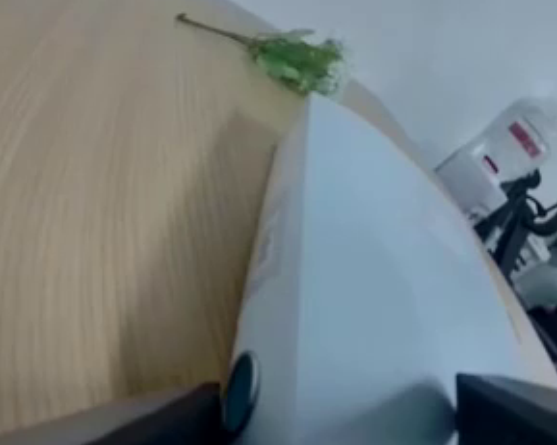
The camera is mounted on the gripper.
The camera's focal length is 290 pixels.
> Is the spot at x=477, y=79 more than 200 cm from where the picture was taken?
No
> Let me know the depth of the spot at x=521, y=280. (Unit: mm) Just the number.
3213
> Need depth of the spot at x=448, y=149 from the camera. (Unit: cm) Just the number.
115
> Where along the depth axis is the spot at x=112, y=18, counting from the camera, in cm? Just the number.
25
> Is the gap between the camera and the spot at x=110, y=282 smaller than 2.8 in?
No
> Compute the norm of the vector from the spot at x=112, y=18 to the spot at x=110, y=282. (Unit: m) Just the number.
0.28
